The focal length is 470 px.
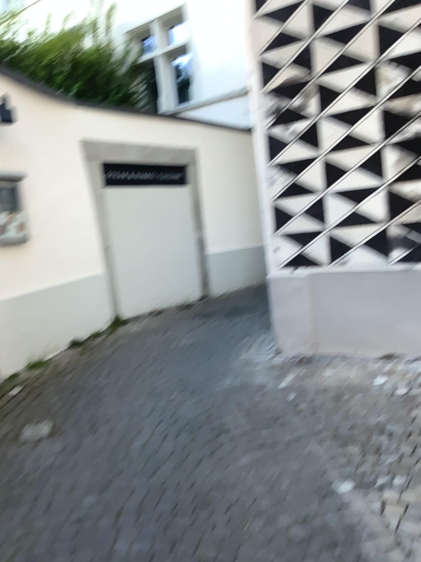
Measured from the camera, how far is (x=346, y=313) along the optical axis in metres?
3.49

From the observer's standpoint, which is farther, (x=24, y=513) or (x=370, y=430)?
(x=370, y=430)

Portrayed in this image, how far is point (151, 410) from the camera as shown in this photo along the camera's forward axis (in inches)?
114

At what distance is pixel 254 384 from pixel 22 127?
9.82 ft

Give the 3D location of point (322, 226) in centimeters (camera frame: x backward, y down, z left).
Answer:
(-349, -36, -84)

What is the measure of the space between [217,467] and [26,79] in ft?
13.0

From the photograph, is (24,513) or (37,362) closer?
(24,513)

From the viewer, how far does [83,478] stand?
7.33 ft

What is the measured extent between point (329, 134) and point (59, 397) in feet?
8.58

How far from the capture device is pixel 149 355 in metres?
3.96

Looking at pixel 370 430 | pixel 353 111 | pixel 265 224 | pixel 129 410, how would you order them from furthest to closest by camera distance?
pixel 265 224
pixel 353 111
pixel 129 410
pixel 370 430

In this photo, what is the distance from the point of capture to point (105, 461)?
2.37 metres

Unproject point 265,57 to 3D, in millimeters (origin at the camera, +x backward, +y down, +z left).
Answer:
(-3486, -1612, -413)

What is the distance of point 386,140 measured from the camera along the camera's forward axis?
3.13 metres

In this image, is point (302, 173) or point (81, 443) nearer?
point (81, 443)

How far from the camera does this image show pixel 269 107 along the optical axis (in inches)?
140

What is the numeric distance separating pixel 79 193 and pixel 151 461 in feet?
11.0

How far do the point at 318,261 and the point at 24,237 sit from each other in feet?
8.07

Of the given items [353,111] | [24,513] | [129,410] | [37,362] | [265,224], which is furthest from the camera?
[37,362]

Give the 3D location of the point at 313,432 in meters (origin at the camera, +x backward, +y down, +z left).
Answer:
(-2.52, 0.84, -0.56)

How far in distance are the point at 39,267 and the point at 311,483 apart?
3061mm

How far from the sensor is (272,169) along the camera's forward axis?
11.9 feet

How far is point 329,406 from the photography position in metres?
2.77
